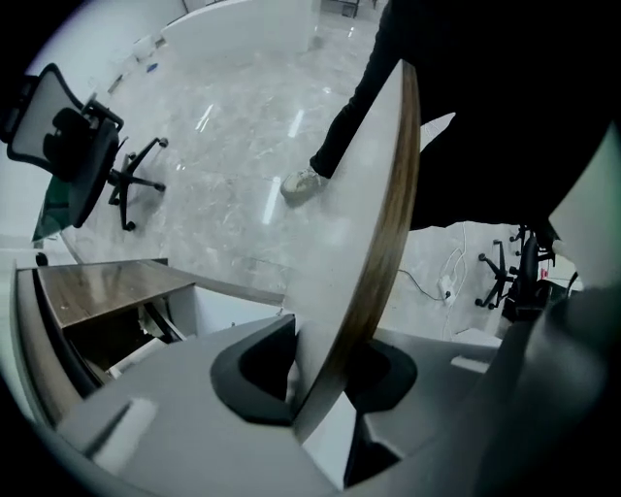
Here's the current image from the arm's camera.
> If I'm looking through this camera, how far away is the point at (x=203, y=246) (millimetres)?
648 millimetres
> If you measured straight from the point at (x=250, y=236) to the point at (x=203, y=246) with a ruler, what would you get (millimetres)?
266 millimetres
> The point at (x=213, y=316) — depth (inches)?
17.1 inches
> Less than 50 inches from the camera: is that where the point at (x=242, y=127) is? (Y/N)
Y
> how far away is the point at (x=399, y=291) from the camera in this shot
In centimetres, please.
70.2 centimetres
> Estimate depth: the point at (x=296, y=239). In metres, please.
0.676 metres
